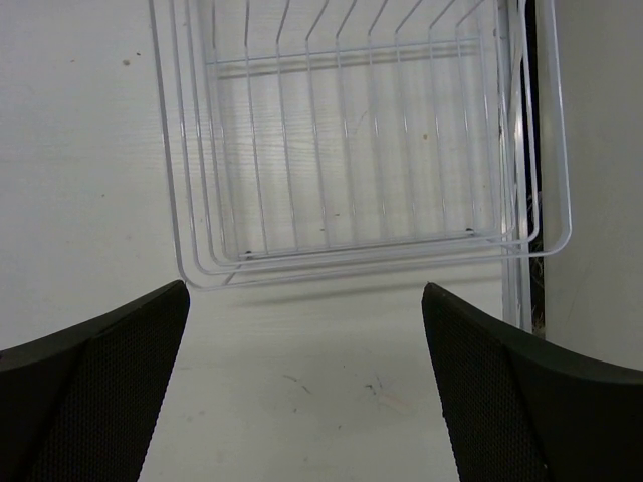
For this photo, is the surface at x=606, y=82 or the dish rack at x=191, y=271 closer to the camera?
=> the surface at x=606, y=82
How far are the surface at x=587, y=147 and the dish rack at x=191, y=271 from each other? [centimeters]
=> 40.5 cm
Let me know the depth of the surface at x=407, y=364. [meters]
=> 0.422 m
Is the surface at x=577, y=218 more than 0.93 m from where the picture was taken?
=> no
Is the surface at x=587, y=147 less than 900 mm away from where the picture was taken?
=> yes
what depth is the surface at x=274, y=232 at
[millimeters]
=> 415 mm
